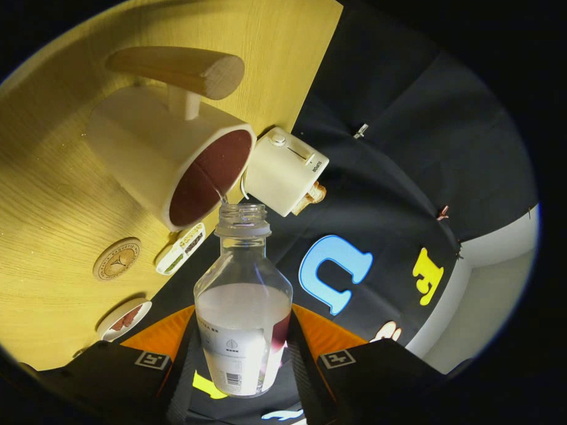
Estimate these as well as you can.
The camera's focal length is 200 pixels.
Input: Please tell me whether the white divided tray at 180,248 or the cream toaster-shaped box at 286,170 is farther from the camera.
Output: cream toaster-shaped box
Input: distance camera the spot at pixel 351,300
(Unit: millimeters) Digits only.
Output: 776
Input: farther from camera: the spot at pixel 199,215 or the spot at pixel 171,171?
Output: spot at pixel 199,215
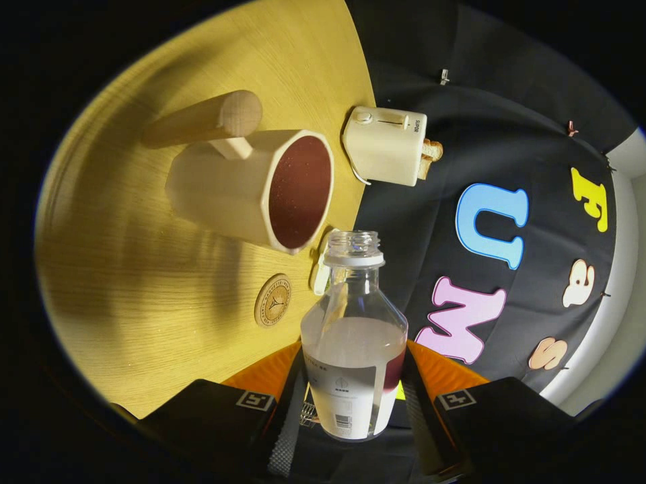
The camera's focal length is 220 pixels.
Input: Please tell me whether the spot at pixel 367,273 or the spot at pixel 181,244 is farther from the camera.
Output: spot at pixel 181,244
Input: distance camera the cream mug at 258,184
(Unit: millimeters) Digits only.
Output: 79
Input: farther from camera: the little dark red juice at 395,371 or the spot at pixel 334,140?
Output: spot at pixel 334,140
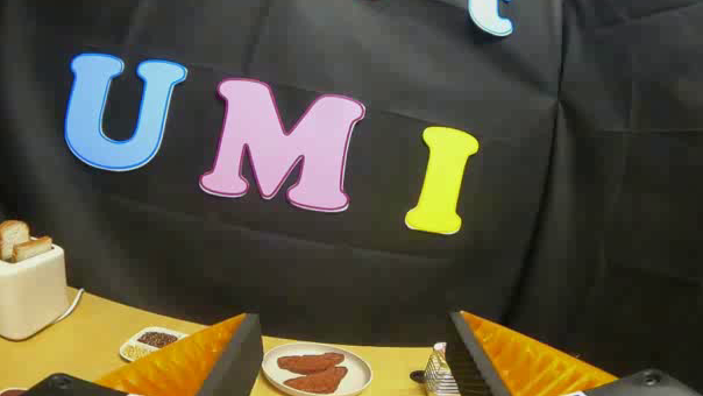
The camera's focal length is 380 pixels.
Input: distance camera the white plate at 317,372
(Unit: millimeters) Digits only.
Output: 625
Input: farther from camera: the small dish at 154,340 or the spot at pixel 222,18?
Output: spot at pixel 222,18
